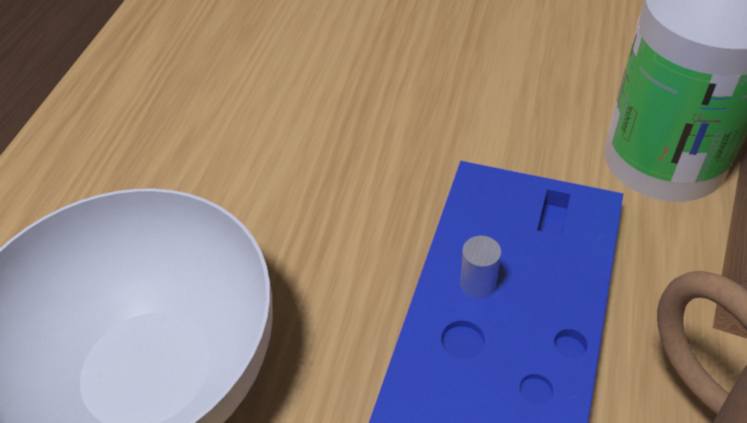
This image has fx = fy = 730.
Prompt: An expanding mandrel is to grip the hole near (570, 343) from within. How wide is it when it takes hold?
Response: about 14 mm

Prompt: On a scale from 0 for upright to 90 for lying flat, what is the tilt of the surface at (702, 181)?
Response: about 1 degree

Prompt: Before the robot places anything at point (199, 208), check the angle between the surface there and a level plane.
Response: about 87 degrees

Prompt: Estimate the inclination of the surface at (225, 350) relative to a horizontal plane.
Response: about 30 degrees

